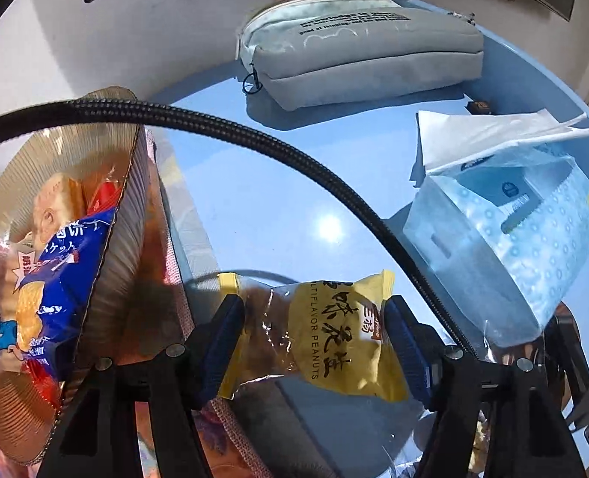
how far away is the yellow peanut packet from the camera in this shot
Use inches. Round it. Tell me briefly. I'd estimate 4 inches.
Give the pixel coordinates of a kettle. This photo doesn't show any kettle.
Point to the blue table, then give the depth in inches. column 270, row 185, 7 inches
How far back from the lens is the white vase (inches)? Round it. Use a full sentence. I'd need a view that shows the white vase, and this one doesn't.
